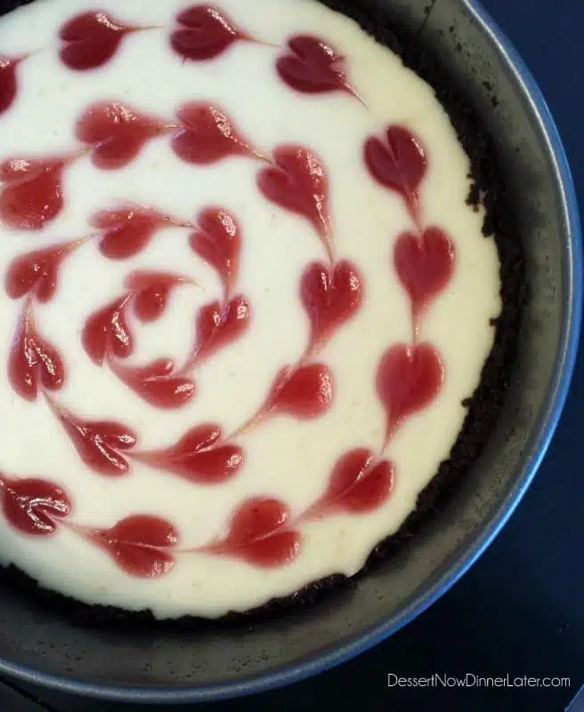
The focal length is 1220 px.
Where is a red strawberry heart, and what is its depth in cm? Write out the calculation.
Pixel: (299, 187)
Edge pixels: (275, 149), (330, 253)
Size in the image = sqrt((330 - 275)^2 + (253 - 149)^2) = 118 px
True size: about 3.7 cm
Depth = focal length * true size / size in the image = 1220 * 3.7 / 118 = 38.3 cm
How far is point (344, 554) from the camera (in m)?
0.385
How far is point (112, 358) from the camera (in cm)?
38.9
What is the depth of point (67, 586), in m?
0.391
